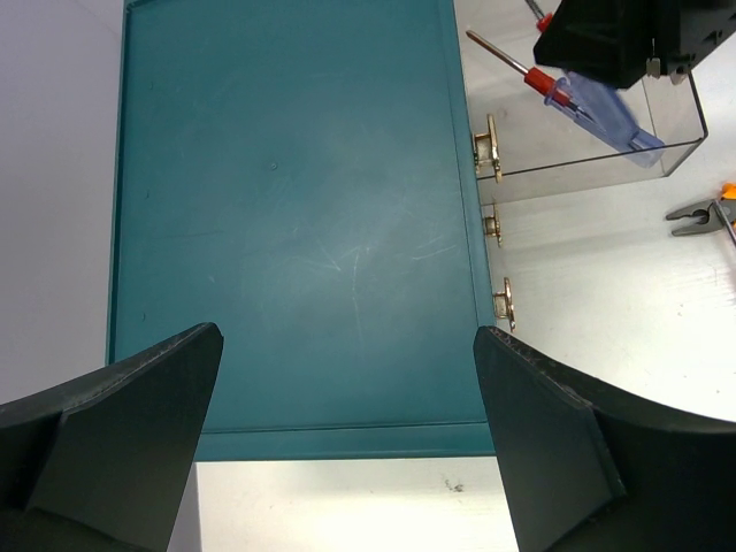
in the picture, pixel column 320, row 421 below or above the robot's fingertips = Below.
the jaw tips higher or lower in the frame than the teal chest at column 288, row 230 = Lower.
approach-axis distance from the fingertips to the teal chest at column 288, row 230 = 103 millimetres.
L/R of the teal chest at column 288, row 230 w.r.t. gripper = Left.
